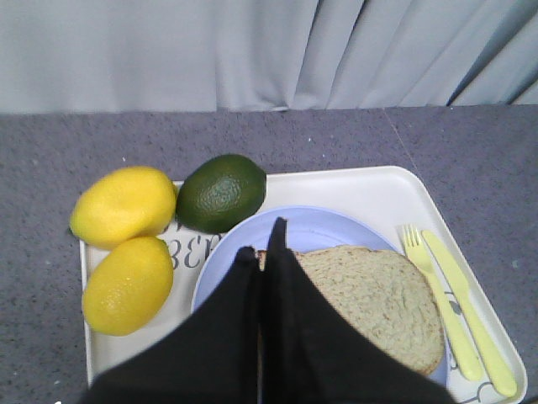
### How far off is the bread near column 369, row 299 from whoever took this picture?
32.7 centimetres

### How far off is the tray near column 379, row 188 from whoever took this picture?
48.8 centimetres

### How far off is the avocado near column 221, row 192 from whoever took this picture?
35.2 centimetres

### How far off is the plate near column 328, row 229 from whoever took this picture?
42.7 centimetres

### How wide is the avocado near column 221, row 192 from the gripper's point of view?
6.0 centimetres

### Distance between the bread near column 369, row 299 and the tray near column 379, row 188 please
19.0 centimetres

